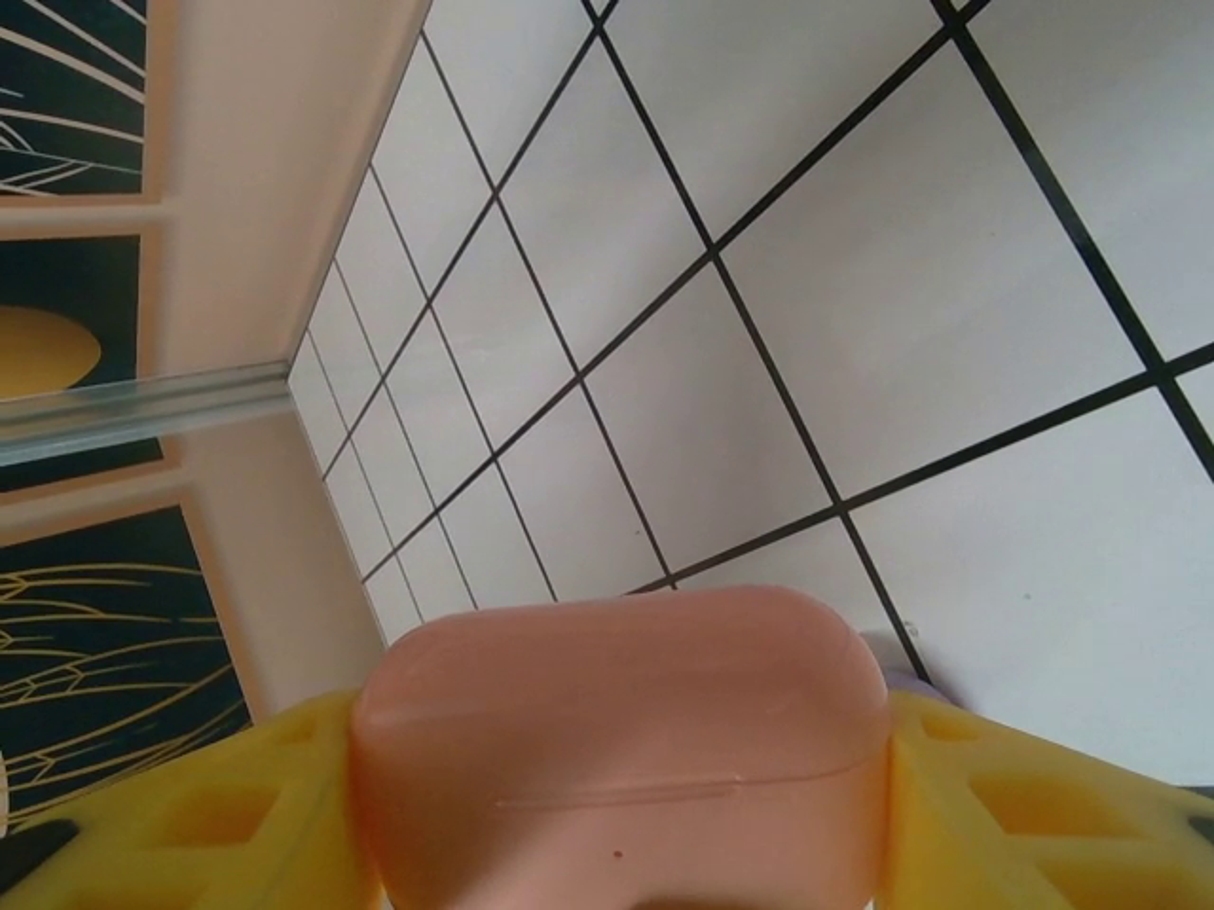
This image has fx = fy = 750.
is the white tile at (930, 311) thinner than 210 millimeters across
Write 1 for yes and 0 for no. Answer: 1
The white tile at (930, 311) and the salmon-pink charging case: which of them is farther from the lens? Answer: The white tile is farther.
